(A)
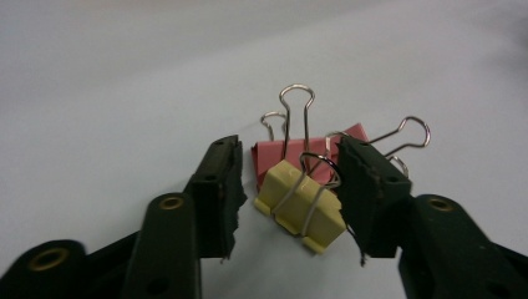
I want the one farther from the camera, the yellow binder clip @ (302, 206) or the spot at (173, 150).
spot at (173, 150)
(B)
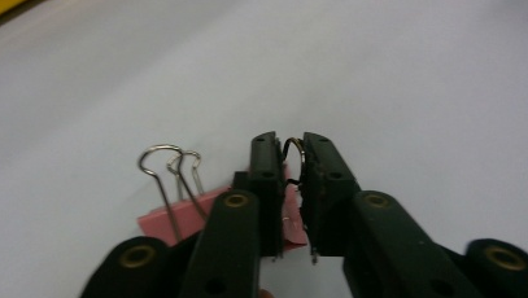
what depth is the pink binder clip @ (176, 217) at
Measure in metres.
0.105
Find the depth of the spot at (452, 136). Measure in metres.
0.149
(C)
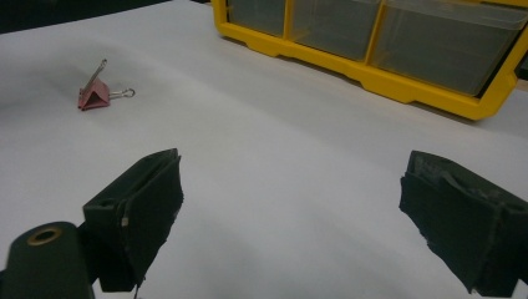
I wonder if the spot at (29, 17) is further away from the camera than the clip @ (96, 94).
Yes.
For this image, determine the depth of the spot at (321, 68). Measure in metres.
0.368
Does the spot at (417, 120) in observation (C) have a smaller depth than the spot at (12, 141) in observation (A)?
No.
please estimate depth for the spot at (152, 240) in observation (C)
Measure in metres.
0.074
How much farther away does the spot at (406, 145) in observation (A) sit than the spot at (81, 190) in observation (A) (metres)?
0.047
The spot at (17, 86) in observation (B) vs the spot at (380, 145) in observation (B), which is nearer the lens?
spot at (380, 145) in observation (B)
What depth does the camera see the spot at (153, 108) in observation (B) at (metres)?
0.171
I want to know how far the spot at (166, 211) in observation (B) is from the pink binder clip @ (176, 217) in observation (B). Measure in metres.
0.005
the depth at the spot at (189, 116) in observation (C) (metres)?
0.278
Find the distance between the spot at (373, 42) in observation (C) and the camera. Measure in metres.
0.303
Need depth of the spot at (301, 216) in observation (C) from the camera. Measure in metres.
0.189
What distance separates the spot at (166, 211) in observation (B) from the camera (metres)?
0.105
